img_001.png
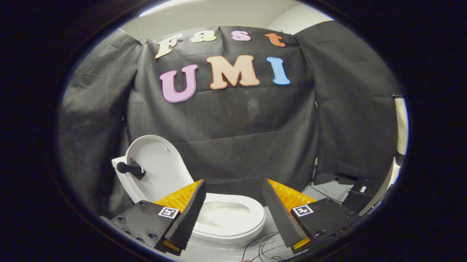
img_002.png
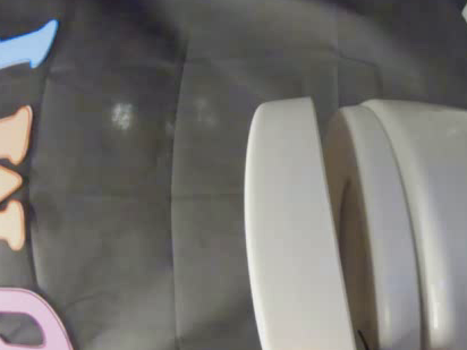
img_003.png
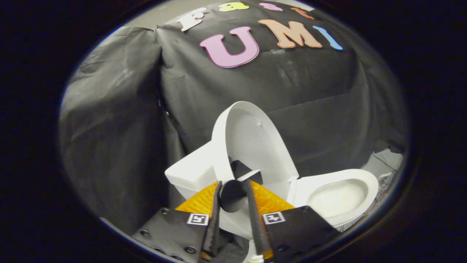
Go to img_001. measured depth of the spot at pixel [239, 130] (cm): 77.0
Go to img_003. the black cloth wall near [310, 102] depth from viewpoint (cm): 53.0
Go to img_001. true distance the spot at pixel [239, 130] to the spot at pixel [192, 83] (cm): 48.5
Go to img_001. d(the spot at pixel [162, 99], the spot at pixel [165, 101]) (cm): 3.5
